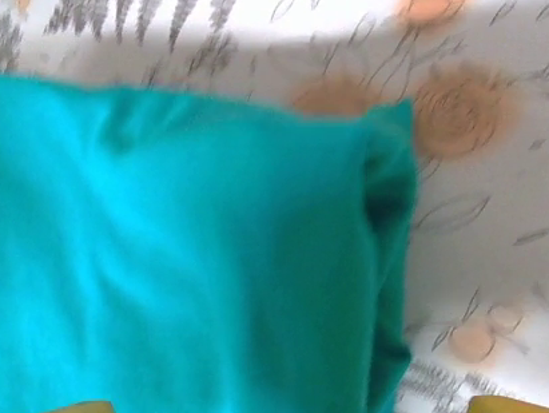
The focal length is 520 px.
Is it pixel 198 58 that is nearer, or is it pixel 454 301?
pixel 454 301

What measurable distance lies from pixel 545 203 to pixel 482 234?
1.9 cm

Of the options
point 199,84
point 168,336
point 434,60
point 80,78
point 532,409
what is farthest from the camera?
point 80,78

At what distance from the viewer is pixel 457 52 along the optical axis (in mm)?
162

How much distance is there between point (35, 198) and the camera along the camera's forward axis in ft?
0.530

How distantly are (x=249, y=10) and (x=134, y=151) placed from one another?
0.302 feet

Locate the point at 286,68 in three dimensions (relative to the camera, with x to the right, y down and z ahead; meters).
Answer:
(0.004, -0.049, 0.189)

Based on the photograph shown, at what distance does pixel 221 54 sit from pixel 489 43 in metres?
0.098

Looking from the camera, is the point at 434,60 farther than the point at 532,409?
Yes

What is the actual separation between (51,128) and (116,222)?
0.125 ft

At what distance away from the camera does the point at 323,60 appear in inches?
7.19

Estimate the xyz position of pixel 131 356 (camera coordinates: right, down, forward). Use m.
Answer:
(-0.038, 0.040, 0.140)

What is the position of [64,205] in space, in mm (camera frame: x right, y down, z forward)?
(-62, 0, 156)

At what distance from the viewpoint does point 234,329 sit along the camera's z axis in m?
0.122

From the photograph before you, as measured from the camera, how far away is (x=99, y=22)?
240 mm

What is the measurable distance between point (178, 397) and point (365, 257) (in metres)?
0.061

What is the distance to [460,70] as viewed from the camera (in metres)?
0.160

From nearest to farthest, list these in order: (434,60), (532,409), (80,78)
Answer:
(532,409) < (434,60) < (80,78)

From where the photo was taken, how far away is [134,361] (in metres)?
0.139

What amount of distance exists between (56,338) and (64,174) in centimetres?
4.8

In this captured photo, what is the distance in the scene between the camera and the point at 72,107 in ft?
0.507

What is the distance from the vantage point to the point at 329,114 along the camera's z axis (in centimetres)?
17.8

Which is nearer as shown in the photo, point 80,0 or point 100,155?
point 100,155
